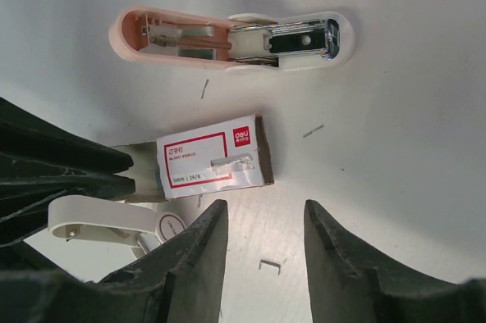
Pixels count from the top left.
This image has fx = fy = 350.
The width of the box at (x=214, y=159) is 36 millimetres.
The z-distance from the camera to the box at (x=214, y=159) is 197 millimetres.
